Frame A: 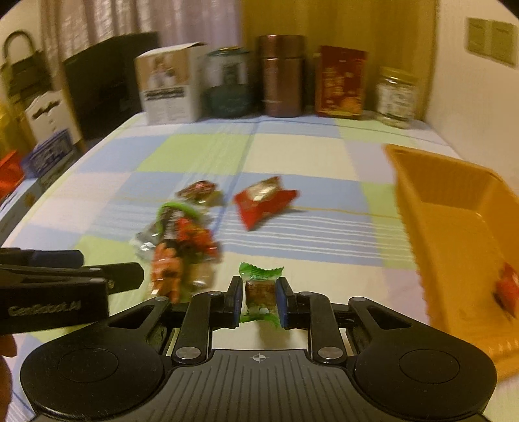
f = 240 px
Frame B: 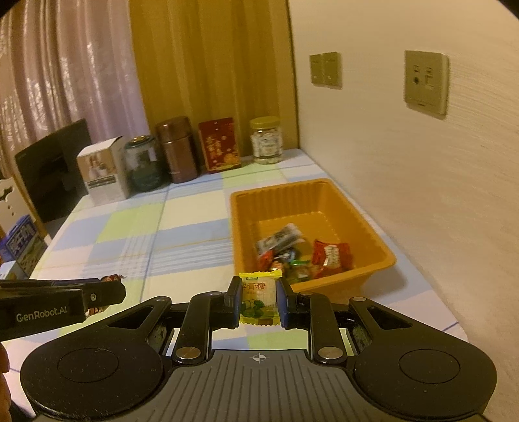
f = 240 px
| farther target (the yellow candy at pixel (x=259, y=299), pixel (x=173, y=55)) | pixel (x=173, y=55) |
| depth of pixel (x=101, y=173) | 62.5 centimetres |
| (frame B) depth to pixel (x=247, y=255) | 36.3 centimetres |
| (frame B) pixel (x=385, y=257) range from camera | 29.7 centimetres |
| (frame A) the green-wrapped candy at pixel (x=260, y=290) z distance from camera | 13.4 centimetres |
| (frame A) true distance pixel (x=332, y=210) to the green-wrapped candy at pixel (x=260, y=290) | 17.0 centimetres |
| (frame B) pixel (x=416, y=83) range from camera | 24.7 centimetres |
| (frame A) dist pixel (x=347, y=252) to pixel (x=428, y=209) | 14.8 centimetres |
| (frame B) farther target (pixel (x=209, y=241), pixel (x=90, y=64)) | pixel (x=90, y=64) |
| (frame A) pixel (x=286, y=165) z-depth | 35.2 centimetres |
